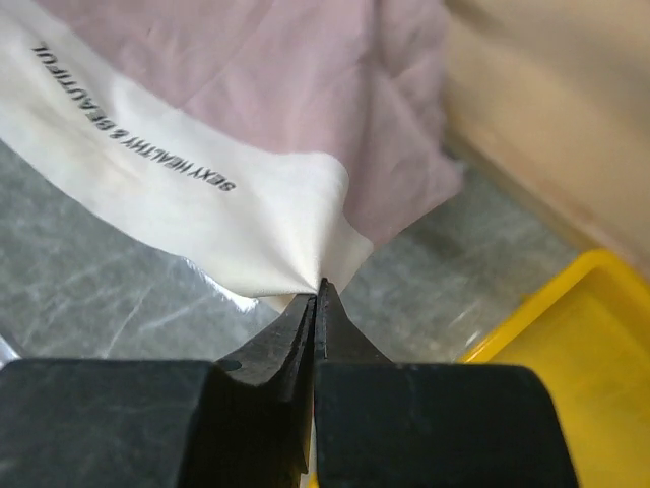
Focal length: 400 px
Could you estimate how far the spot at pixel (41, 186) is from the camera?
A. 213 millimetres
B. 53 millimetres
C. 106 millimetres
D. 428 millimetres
D. 428 millimetres

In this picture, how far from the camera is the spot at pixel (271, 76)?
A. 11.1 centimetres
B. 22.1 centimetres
B. 22.1 centimetres

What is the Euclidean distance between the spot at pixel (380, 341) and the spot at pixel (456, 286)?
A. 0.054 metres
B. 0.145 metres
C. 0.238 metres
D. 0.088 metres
D. 0.088 metres

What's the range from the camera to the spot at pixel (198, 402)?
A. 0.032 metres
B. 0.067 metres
A. 0.032 metres

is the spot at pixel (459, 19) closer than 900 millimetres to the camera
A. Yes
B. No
A. Yes

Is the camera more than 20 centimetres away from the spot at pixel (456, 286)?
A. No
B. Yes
B. Yes

